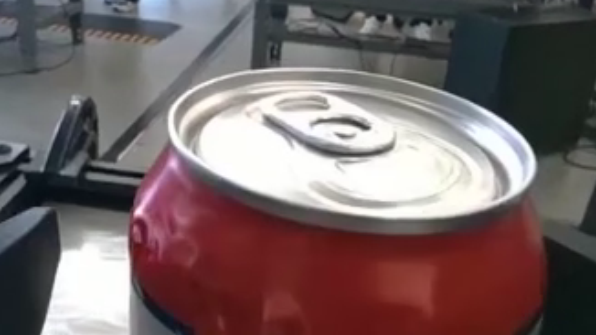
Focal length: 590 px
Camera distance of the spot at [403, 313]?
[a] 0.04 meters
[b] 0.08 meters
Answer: b
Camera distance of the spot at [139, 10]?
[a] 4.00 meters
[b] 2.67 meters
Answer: a
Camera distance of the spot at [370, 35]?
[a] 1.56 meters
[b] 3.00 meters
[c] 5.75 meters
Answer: b
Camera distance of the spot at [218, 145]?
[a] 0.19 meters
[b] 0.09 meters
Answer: b
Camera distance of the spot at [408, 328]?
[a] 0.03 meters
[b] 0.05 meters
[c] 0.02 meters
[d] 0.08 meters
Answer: d
